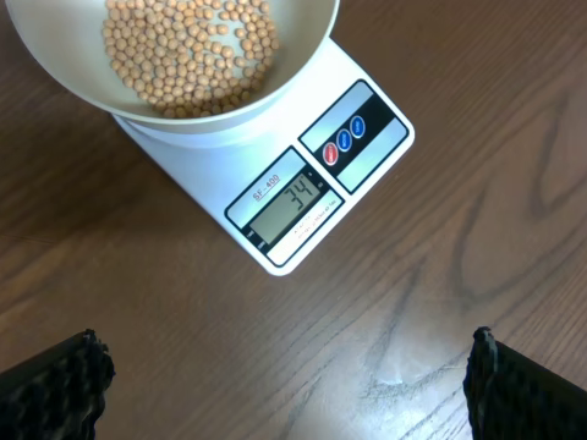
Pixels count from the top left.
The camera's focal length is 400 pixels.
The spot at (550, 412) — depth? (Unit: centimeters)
7.2 centimeters or so.
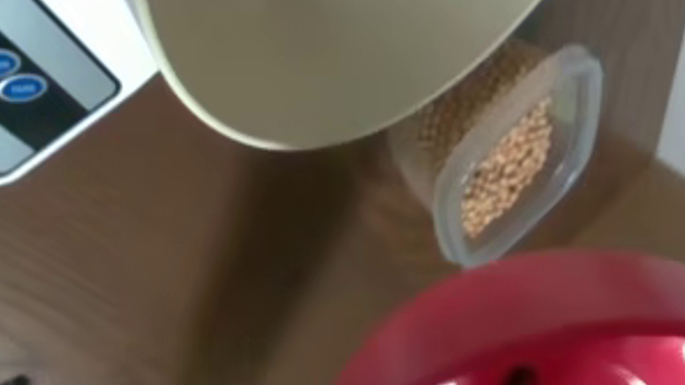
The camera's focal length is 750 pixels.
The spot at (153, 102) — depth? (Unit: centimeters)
30.4 centimeters or so.
